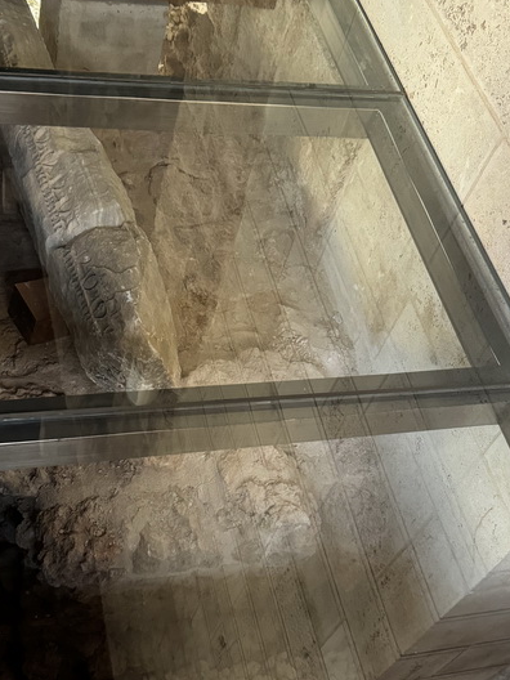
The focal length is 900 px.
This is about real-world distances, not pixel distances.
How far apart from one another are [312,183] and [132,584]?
85cm

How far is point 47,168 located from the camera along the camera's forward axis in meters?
1.43

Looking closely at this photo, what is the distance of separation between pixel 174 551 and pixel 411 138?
936mm

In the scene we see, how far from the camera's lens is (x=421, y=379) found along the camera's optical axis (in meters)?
1.38

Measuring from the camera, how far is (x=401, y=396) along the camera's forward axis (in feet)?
4.46

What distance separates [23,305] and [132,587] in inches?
17.0

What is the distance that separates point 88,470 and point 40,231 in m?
0.40

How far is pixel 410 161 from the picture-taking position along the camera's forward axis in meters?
1.66

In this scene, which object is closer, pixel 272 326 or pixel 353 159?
pixel 272 326

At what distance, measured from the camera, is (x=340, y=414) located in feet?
4.31

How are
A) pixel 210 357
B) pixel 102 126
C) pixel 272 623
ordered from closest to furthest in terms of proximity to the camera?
pixel 272 623 < pixel 210 357 < pixel 102 126

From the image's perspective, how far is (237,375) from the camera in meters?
1.28

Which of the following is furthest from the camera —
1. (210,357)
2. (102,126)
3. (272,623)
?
(102,126)

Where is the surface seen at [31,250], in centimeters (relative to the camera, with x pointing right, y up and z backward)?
(-33, 13, -134)

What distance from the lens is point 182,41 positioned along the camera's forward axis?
1772 millimetres

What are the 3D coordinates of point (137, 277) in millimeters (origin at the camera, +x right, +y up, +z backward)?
(-174, 91, -1337)

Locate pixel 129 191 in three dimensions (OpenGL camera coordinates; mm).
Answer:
(-199, 234, -1445)

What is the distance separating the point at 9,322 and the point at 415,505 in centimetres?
65

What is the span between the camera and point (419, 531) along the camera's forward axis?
1.37 m

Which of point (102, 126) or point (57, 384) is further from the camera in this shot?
point (102, 126)

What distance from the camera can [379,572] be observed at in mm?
1271

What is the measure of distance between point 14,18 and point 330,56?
1.98 ft
